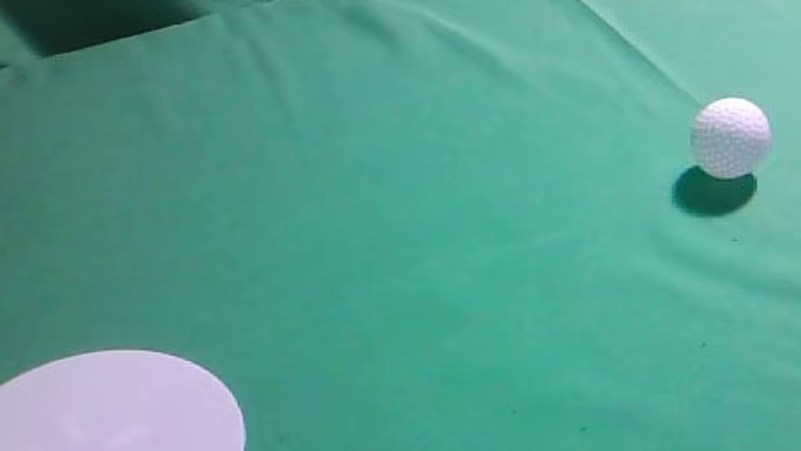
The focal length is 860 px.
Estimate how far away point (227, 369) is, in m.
0.39
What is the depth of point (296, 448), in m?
0.36
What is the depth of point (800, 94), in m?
0.51
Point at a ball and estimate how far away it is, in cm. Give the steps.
Location: (729, 127)
Edges: (692, 139), (770, 139)
Size in pixels = 770 - 692 = 78 px
Real size ≈ 3.8 cm
Distance = focal length × real size / size in pixels = 860 × 3.8 / 78 = 41.9 cm
